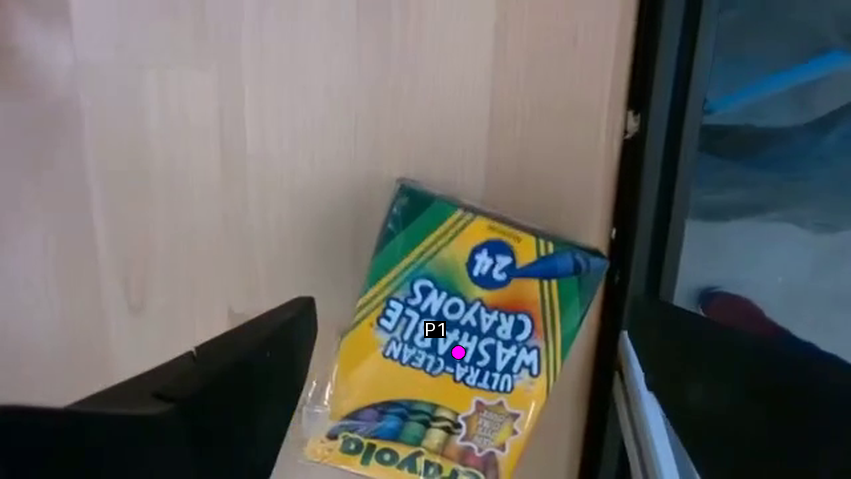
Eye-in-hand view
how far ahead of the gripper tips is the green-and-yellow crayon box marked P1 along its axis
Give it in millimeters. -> 21mm.
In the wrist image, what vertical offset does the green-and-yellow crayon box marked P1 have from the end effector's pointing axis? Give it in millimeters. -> It's 24mm down.
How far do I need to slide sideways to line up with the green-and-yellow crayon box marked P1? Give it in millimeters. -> 1mm left, roughly.
